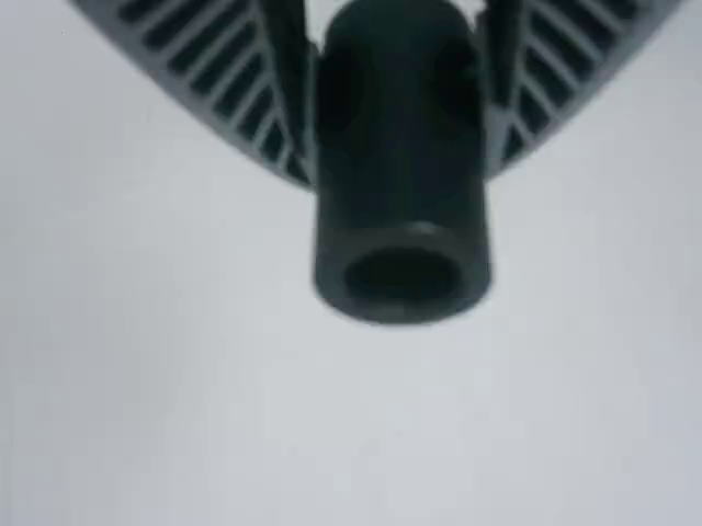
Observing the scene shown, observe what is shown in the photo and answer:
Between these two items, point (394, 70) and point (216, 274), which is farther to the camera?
point (216, 274)

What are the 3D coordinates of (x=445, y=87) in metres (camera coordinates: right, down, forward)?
(0.023, -0.037, 0.111)

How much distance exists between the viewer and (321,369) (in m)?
0.276

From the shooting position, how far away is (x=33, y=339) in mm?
254

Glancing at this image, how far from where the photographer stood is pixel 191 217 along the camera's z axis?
24.1 centimetres

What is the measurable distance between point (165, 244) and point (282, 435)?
12.8 cm

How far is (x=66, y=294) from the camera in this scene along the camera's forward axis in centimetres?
24.8

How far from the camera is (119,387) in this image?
0.879 ft

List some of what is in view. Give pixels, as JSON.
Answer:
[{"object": "dark sleeve", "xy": [402, 218]}]

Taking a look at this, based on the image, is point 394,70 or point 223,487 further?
point 223,487

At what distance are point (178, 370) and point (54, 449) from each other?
0.086 metres

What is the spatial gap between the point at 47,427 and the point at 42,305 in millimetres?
74

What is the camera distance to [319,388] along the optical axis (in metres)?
0.279

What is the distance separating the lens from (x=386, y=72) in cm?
11.0

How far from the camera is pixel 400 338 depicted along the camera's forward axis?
27.3cm

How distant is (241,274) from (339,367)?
7.6 centimetres

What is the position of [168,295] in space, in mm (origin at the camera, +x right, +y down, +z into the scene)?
(-89, 20, 253)
